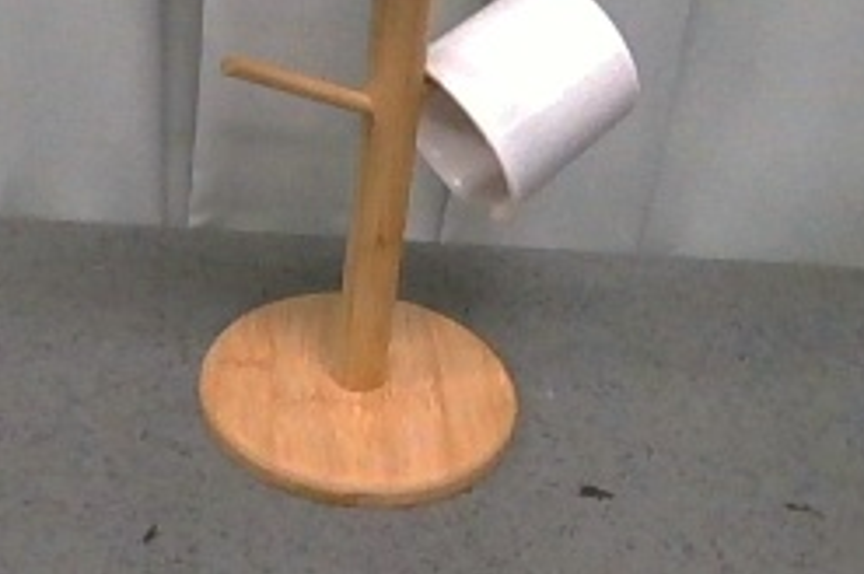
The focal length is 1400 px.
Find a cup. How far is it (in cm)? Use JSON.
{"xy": [533, 75], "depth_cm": 49.9}
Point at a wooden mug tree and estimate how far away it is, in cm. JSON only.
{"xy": [355, 397], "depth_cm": 57.2}
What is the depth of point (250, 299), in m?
0.650
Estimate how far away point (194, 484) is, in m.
0.540
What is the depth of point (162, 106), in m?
0.671
